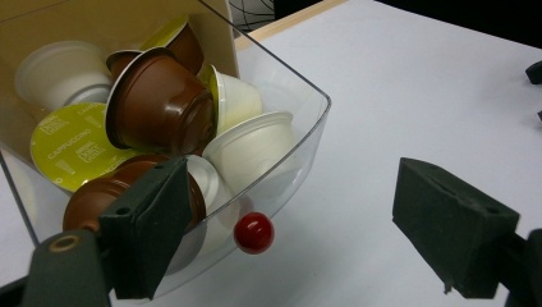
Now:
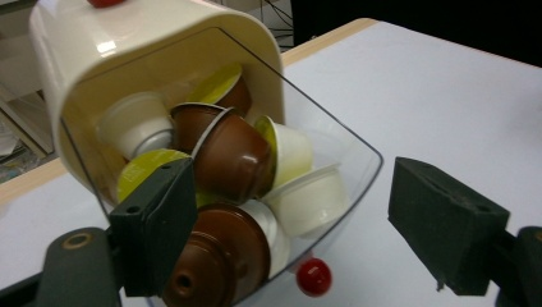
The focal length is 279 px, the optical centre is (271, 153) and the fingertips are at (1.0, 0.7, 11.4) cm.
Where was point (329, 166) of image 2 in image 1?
[275, 114]
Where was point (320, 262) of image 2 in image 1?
[261, 217]
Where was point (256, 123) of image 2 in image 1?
[202, 75]
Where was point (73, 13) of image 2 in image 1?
out of view
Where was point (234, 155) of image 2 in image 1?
[160, 99]
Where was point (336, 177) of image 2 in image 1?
[286, 127]
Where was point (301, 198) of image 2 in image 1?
[242, 149]
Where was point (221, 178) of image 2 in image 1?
[145, 125]
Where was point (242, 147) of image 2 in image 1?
[170, 90]
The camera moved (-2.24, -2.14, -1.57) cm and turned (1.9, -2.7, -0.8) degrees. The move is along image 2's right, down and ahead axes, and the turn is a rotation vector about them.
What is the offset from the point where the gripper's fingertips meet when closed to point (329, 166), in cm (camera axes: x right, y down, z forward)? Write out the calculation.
Same point in image 1: (275, 114)
Lens distortion: small
Without the rotation = (275, 114) rotated by (-1.9, 2.7, 0.8) degrees = (289, 123)
Shift in y = 123 - 166 = -43 px
Pixels from centre = 123 - 153 = -30 px
Depth = (focal length * move down - pixels from centre * move ahead) / shift = (279 * (-2.14) - (-30) * (-1.57)) / (-43) = (-597.06 - 47.1) / (-43) = -644.16 / (-43) = 15.0 cm
Right of the camera = (x - centre x) * depth / focal length = (329 - 271) * 15.0 / 279 = 3.1 cm
Down from the camera = (y - centre y) * depth / focal length = (166 - 153) * 15.0 / 279 = 0.7 cm
From the fingertips = (right, down, depth) - fingertips = (3.1, 0.7, 15.0) - (1.0, 0.7, 11.4) = (2.1, 0.0, 3.6) cm
Would closing now pinch that exact spot? no
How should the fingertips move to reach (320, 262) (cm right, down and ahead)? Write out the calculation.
Same point in image 1: (261, 217)
Lens distortion: small
Without the rotation = (261, 217) rotated by (-1.9, 2.7, 0.8) degrees = (273, 227)
Shift in x = 273 - 320 = -47 px
Pixels from centre = 273 - 271 = 2 px
Depth = (focal length * move right - pixels from centre * move ahead) / shift = (279 * (-2.24) - 2 * (-1.57)) / (-47) = (-624.96 - (-3.14)) / (-47) = -621.82 / (-47) = 13.2 cm
Right of the camera = (x - centre x) * depth / focal length = (320 - 271) * 13.2 / 279 = 2.3 cm
Down from the camera = (y - centre y) * depth / focal length = (262 - 153) * 13.2 / 279 = 5.2 cm
From the fingertips = (right, down, depth) - fingertips = (2.3, 5.2, 13.2) - (1.0, 0.7, 11.4) = (1.3, 4.5, 1.8) cm
Would closing now pinch that exact spot? no
